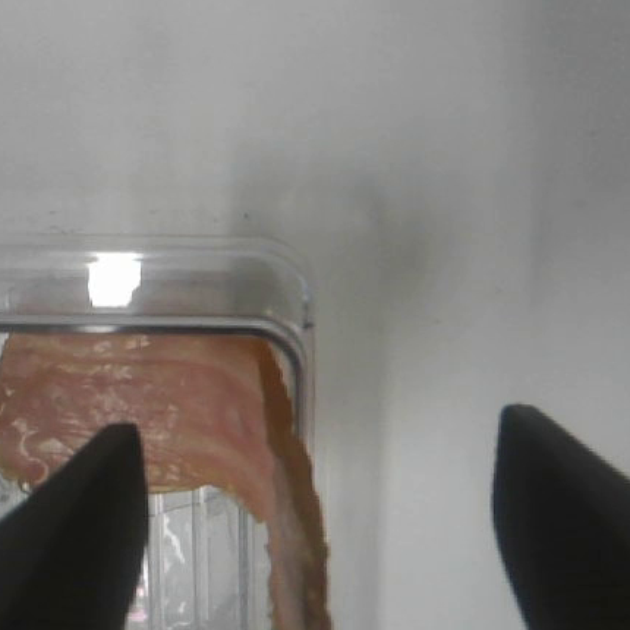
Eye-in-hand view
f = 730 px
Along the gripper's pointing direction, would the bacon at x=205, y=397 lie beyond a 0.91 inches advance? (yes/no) yes
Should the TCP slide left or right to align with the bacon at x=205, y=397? Left, I think.
